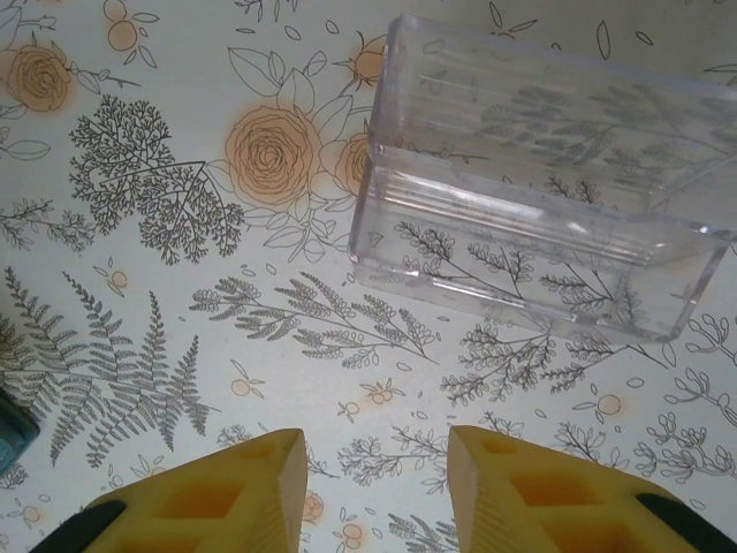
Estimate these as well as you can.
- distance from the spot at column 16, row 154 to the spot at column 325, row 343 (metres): 0.161
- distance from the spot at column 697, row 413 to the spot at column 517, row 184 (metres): 0.120
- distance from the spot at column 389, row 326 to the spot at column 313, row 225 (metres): 0.053
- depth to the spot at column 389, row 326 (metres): 0.191
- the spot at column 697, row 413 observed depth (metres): 0.182
